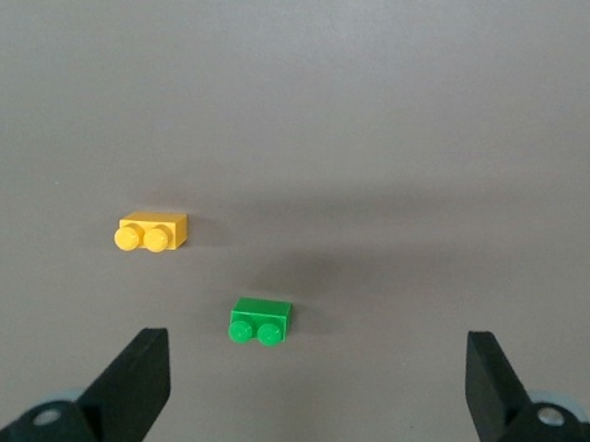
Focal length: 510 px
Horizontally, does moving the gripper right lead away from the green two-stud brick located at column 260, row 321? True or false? true
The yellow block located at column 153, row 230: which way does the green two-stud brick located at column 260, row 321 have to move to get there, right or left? left
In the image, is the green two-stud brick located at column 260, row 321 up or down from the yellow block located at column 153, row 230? down
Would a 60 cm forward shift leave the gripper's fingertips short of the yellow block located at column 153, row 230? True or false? false
